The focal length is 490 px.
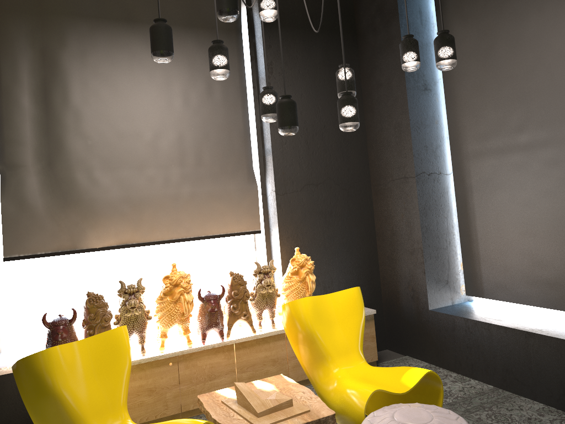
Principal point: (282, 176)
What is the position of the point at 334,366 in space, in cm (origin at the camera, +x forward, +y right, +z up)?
(334, 36, -130)

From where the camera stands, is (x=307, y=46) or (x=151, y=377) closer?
(x=151, y=377)

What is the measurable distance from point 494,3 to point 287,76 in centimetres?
192

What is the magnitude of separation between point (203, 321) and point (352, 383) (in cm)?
129

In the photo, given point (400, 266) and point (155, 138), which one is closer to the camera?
point (155, 138)

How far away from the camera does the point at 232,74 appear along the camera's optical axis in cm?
476

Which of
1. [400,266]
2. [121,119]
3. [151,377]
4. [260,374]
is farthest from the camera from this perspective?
[400,266]

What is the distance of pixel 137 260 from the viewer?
176 inches

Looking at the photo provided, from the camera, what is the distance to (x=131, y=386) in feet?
11.5

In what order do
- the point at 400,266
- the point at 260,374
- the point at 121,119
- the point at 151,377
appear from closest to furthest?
1. the point at 151,377
2. the point at 260,374
3. the point at 121,119
4. the point at 400,266

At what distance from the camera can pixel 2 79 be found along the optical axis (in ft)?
12.8

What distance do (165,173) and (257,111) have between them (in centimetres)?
112

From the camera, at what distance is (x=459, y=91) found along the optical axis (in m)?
4.52

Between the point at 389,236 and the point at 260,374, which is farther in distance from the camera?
the point at 389,236

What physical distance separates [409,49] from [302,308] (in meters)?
1.89

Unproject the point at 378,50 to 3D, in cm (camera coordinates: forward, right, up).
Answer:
(486, 96, 126)

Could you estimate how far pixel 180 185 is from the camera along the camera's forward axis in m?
4.43

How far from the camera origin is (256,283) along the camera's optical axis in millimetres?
4036

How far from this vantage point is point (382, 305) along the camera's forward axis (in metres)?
5.01

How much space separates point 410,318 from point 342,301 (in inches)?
53.5

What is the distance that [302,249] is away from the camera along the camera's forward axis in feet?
15.3

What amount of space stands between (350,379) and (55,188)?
2718 millimetres

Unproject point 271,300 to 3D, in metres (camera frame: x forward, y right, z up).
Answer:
(4.06, -0.09, -1.03)
